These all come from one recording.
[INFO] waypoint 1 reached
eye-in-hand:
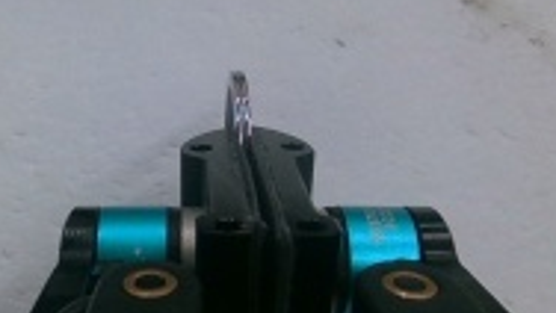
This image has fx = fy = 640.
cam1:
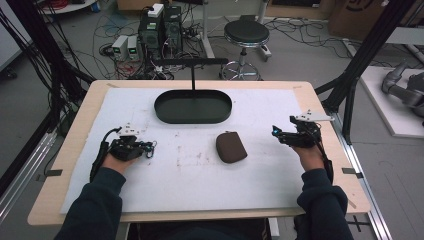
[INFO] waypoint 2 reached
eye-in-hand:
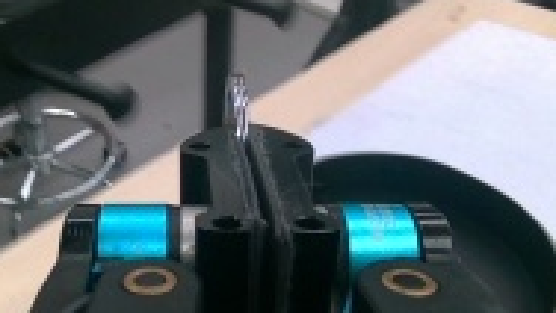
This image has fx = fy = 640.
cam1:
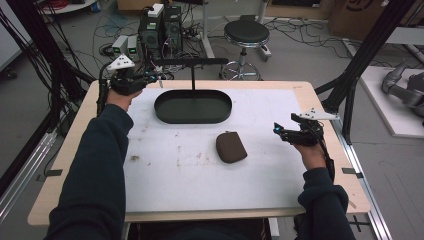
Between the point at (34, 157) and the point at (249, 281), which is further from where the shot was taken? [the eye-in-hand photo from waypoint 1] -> point at (34, 157)
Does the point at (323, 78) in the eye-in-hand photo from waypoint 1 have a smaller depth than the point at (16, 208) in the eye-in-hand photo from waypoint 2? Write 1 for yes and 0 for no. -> 1
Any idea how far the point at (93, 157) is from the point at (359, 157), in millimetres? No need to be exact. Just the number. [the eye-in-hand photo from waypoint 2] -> 1147
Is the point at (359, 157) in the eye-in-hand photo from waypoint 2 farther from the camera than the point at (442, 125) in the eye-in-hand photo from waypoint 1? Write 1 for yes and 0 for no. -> 1
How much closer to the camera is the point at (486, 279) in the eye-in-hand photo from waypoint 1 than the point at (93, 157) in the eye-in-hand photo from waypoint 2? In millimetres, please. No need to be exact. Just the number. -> 1309
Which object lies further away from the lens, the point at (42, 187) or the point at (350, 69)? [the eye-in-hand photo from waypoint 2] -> point at (42, 187)
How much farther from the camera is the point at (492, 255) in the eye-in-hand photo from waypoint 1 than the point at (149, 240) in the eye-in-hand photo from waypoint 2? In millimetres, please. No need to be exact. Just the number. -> 43
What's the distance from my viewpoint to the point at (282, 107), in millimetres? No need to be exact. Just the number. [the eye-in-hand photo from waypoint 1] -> 136
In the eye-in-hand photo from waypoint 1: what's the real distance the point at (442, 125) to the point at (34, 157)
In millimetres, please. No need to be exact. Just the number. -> 85
